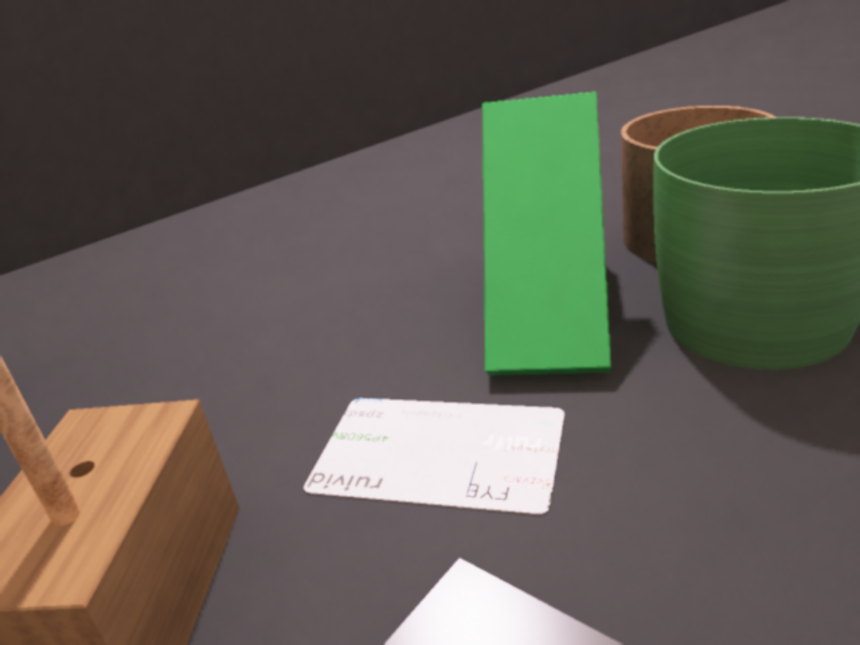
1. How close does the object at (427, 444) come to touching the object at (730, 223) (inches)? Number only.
2.5
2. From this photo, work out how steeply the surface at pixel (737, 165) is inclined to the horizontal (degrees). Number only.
88
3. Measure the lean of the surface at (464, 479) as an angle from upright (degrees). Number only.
90
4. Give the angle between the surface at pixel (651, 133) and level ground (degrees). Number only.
89
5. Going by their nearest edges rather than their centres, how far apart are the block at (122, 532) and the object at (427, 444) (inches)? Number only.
0.9
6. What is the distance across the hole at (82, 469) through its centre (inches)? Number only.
0.3
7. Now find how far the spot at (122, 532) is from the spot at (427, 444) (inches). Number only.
4.5
